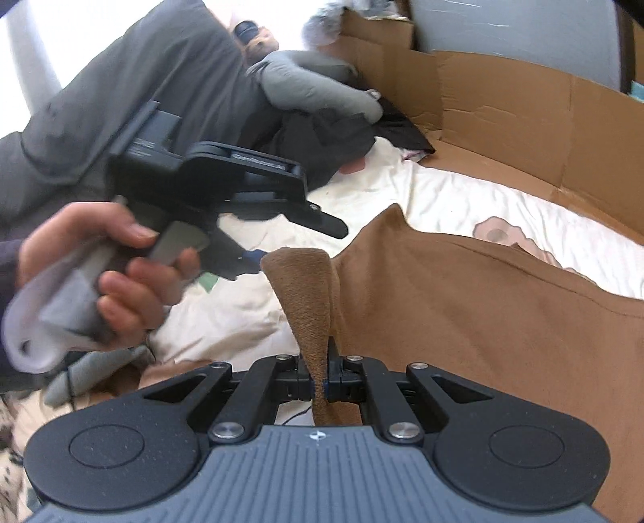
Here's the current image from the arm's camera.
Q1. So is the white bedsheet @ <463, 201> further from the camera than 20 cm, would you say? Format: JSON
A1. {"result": true}

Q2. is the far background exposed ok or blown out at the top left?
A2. blown out, bright white

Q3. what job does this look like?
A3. Someone seems to be handling or folding a brown garment on a bed with hand-held grippers.

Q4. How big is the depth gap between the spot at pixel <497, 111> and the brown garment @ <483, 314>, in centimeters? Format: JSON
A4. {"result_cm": 17.7}

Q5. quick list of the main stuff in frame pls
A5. two grippers, a hand, brown cloth, pale bedsheet, cardboard, grey clothing

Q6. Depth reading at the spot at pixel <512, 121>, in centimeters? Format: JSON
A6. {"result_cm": 43.2}

